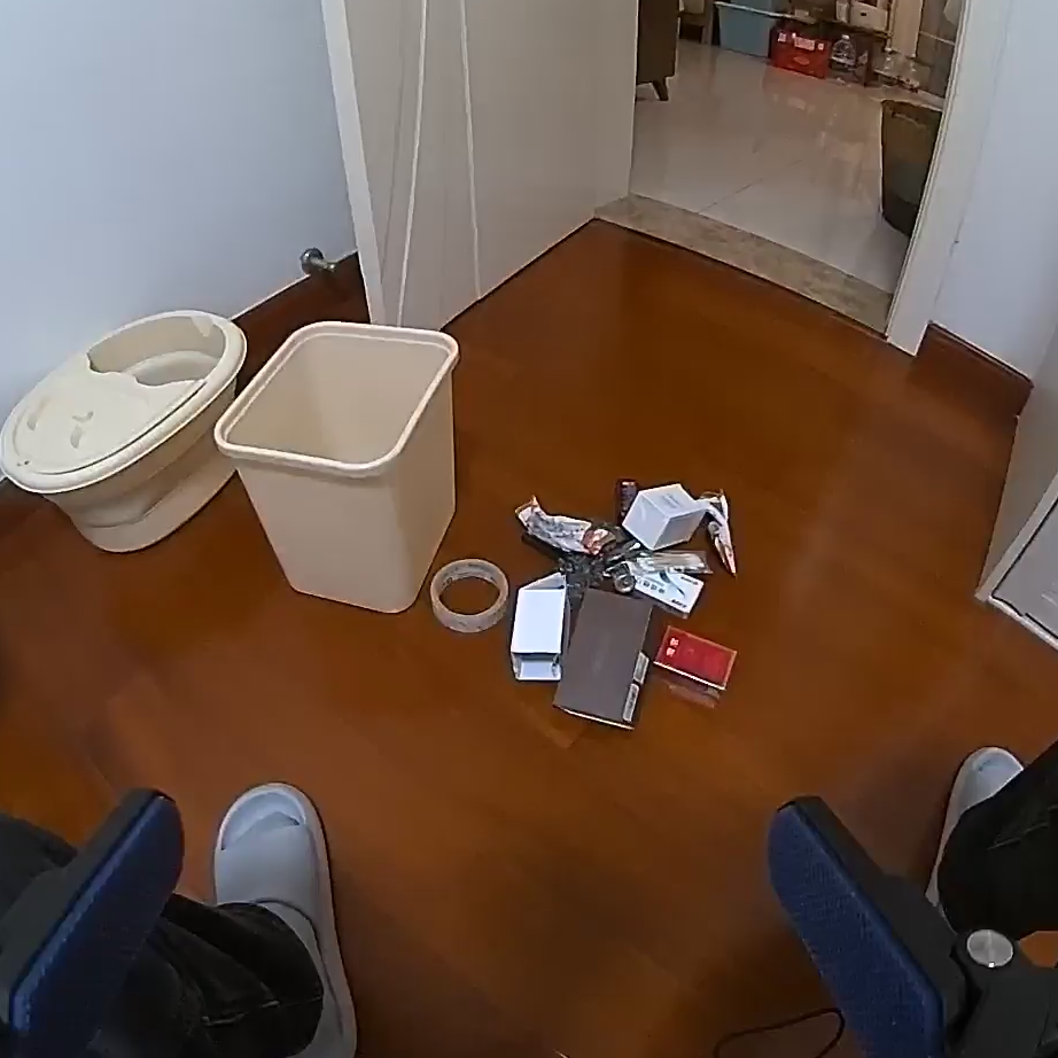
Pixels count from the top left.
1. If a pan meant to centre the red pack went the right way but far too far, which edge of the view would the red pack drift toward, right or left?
left
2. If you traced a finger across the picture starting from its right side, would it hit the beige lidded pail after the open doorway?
yes
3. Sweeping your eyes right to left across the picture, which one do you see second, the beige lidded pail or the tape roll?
the beige lidded pail
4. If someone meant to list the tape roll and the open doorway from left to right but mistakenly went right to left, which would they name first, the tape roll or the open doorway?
the open doorway
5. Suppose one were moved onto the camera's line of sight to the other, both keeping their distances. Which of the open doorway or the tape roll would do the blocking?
the tape roll
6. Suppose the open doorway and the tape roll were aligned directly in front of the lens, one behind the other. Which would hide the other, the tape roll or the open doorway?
the tape roll
